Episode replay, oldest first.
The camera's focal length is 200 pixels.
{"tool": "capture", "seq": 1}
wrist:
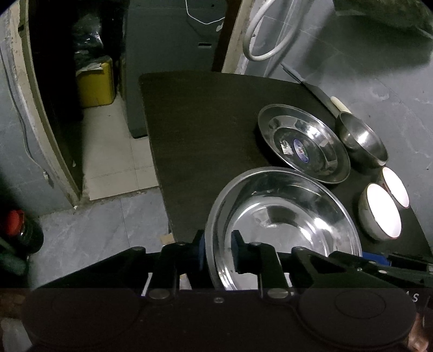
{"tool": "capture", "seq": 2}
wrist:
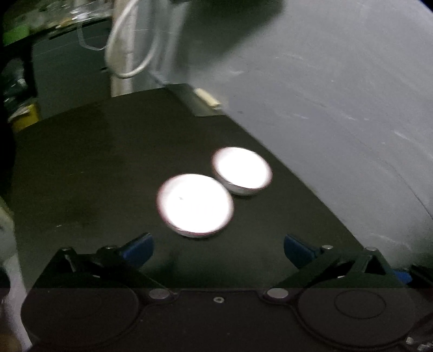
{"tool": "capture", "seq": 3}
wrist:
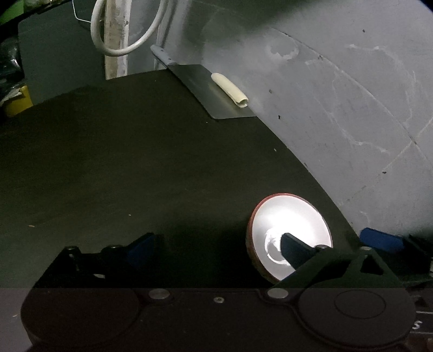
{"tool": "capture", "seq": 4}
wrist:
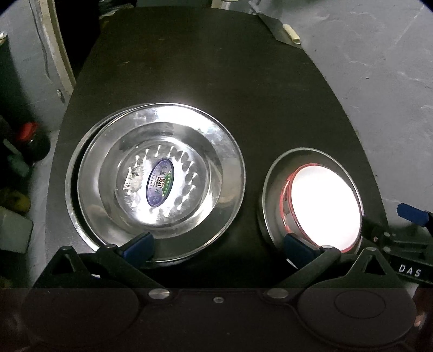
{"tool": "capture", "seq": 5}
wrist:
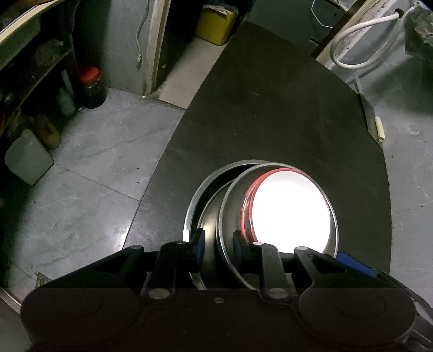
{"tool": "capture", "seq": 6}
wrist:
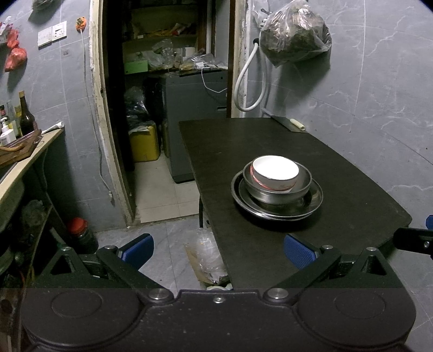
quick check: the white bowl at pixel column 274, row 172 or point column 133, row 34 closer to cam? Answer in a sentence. Weighing the white bowl at pixel column 274, row 172 against point column 133, row 34 for camera distance, the nearer is the white bowl at pixel column 274, row 172.
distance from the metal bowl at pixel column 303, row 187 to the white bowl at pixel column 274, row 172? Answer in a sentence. Taking depth into account, the metal bowl at pixel column 303, row 187 and the white bowl at pixel column 274, row 172 are 5.6 centimeters apart.
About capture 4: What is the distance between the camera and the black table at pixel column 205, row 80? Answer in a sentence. The photo places the black table at pixel column 205, row 80 at a depth of 26.9 centimeters.
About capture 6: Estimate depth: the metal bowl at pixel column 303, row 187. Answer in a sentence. The distance between the lens and the metal bowl at pixel column 303, row 187 is 32.6 centimeters.
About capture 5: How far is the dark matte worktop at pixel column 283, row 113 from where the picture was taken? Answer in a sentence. From where the picture was taken, the dark matte worktop at pixel column 283, row 113 is about 30.2 centimeters away.
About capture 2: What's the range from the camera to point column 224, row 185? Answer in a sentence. From the lens, point column 224, row 185 is about 28.4 centimeters away.
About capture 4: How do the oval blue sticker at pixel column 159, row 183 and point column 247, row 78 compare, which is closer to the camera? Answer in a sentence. Of point column 247, row 78 and the oval blue sticker at pixel column 159, row 183, the one nearer the lens is the oval blue sticker at pixel column 159, row 183.
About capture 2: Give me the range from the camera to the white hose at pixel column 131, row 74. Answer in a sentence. The range from the camera to the white hose at pixel column 131, row 74 is 53.4 centimeters.
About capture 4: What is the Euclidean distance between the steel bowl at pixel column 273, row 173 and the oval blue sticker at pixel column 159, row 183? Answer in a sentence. The real-world distance between the steel bowl at pixel column 273, row 173 and the oval blue sticker at pixel column 159, row 183 is approximately 10.8 centimeters.
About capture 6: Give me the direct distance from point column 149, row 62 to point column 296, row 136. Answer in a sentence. The Euclidean distance from point column 149, row 62 to point column 296, row 136 measures 181.3 centimeters.
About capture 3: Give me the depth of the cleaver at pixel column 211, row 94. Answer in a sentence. The cleaver at pixel column 211, row 94 has a depth from the camera of 30.6 centimeters.
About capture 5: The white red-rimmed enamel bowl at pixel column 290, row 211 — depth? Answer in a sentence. From the lens, the white red-rimmed enamel bowl at pixel column 290, row 211 is about 15.5 centimeters away.
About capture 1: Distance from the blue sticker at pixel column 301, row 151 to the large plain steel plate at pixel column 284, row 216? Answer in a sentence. The real-world distance between the large plain steel plate at pixel column 284, row 216 and the blue sticker at pixel column 301, row 151 is approximately 12.9 centimeters.
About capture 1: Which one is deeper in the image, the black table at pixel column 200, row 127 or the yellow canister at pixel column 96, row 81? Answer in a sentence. As for the yellow canister at pixel column 96, row 81 and the black table at pixel column 200, row 127, the farther away is the yellow canister.
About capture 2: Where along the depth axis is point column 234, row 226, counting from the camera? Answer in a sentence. Point column 234, row 226 lies at roughly 26.9 centimeters from the camera.
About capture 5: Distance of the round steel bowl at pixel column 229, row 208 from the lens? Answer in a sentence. The distance from the camera to the round steel bowl at pixel column 229, row 208 is 15.1 centimeters.
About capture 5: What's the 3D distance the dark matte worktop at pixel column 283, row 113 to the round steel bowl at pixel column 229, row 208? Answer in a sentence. The 3D distance between the dark matte worktop at pixel column 283, row 113 and the round steel bowl at pixel column 229, row 208 comes to 22.4 centimeters.
